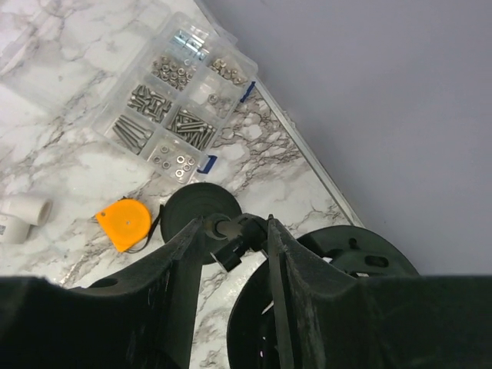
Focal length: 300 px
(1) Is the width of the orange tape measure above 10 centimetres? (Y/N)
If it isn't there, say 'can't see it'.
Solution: N
